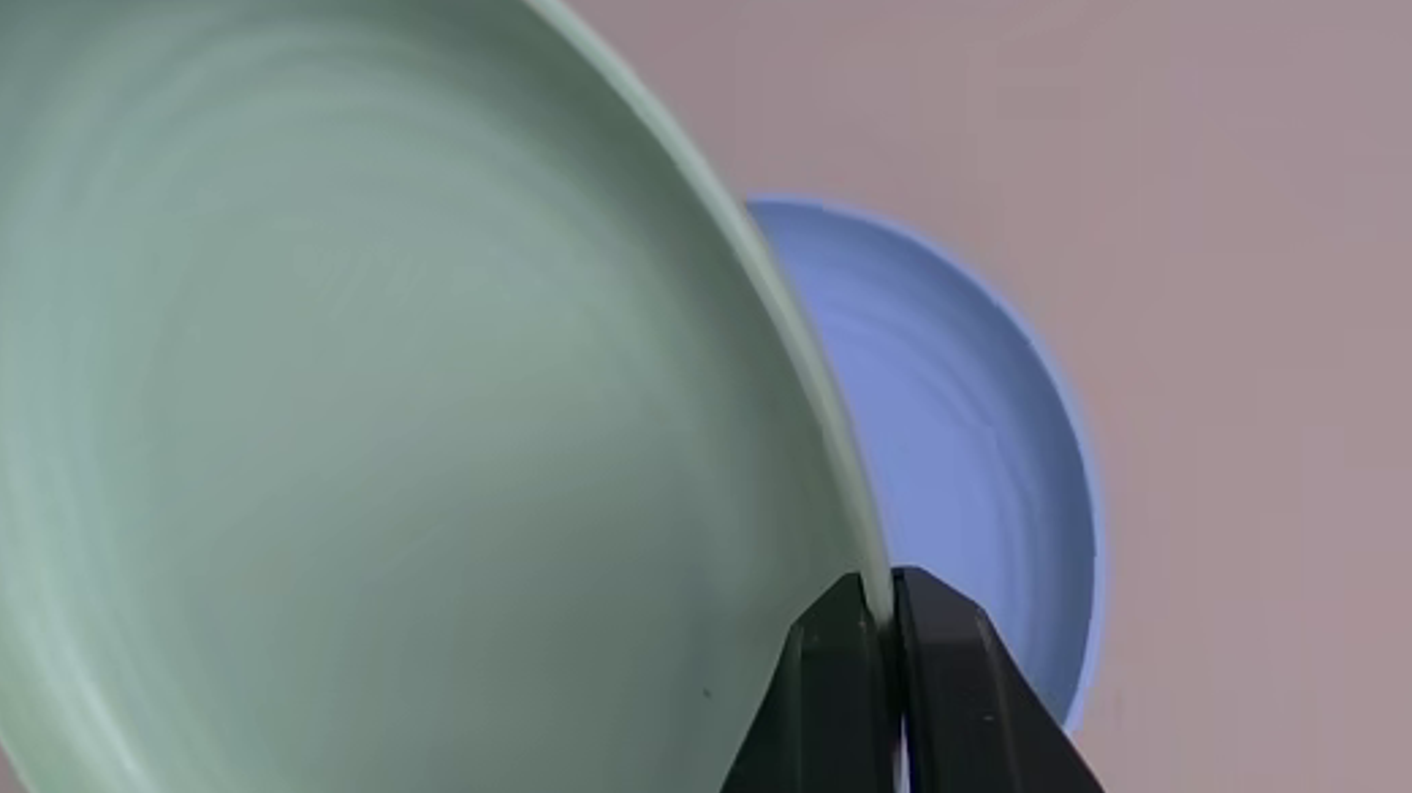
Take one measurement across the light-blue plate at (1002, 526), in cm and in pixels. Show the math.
Real span ≈ 12.4 cm
Edges: (877, 219), (1080, 717)
Span in the image = √((1080 − 877)² + (717 − 219)²) = 538 px
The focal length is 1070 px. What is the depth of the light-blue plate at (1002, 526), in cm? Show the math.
Distance = focal length × real span / span in the image = 1070 × 12.4 / 538 = 24.7 cm
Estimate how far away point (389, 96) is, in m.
0.145
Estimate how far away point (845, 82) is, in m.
0.303
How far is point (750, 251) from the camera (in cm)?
13.5
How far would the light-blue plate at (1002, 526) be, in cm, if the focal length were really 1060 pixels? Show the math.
Distance = focal length × real span / span in the image = 1060 × 12.4 / 538 = 24.4 cm
